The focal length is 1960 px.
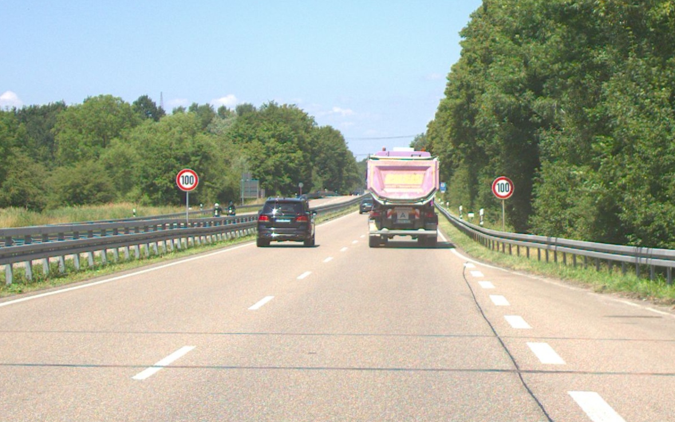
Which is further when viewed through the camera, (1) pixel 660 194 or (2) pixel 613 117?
(2) pixel 613 117

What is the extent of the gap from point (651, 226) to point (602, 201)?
7.67 m

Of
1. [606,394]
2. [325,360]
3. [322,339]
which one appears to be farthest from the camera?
[322,339]

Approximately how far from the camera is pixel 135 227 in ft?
168

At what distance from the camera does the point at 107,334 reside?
76.7 ft

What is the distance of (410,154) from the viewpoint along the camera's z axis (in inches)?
3043

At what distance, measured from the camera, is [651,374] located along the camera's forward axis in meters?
18.8

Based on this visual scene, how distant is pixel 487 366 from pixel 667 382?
2007 mm

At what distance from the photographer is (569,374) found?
18.6 meters

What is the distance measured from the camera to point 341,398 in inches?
628

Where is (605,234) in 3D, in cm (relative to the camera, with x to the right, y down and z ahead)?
(688, 59, 5033)

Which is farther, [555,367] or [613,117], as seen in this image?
[613,117]

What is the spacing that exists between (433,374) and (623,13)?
2320 centimetres

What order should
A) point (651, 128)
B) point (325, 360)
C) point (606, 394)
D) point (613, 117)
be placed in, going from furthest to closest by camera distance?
point (613, 117) → point (651, 128) → point (325, 360) → point (606, 394)

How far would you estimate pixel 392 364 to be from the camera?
19536 mm

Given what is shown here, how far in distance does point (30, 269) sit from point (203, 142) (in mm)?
29525

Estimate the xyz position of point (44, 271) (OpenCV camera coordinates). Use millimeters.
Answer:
(-5828, 1188, 39210)

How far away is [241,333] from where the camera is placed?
23850 millimetres

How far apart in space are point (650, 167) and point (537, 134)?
27.8 m

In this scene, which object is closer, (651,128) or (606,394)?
(606,394)

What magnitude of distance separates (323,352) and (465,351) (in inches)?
62.5

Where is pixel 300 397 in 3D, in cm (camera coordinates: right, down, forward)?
(-30, 151, 1593)

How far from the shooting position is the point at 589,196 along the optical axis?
2186 inches
